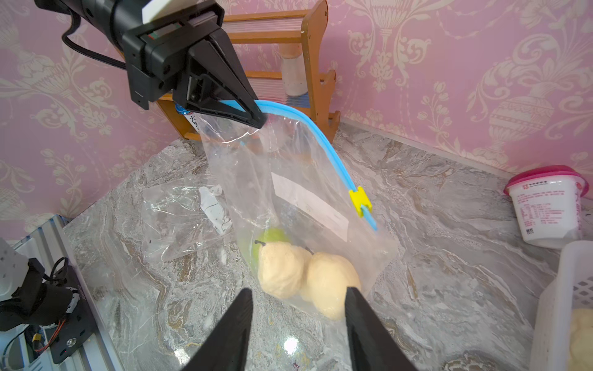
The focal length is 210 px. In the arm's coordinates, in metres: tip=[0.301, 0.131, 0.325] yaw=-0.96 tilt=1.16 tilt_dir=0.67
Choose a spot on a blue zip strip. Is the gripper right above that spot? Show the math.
Blue zip strip: pixel (270, 107)
Going straight down, the gripper lands at: (325, 348)
Gap right in the image ~ -0.027 m
Gap up in the image ~ 0.155 m
Image right, in the arm's axes = (cos(yaw), sin(yaw)) = (cos(-0.96), sin(-0.96)) = (0.574, -0.819)
Image up, in the arm's axes = (-sin(yaw), cos(yaw)) = (0.819, 0.574)
Move = gap right * image right + gap up * image up = -0.027 * (0.574, -0.819) + 0.155 * (0.819, 0.574) = (0.111, 0.111) m
New position = tip + move = (0.301, 0.131) + (0.111, 0.111) = (0.412, 0.242) m
Distance to move = sqrt(0.111**2 + 0.111**2) = 0.157 m
Lined up (within 0.02 m)? 0.157 >= 0.02, so no
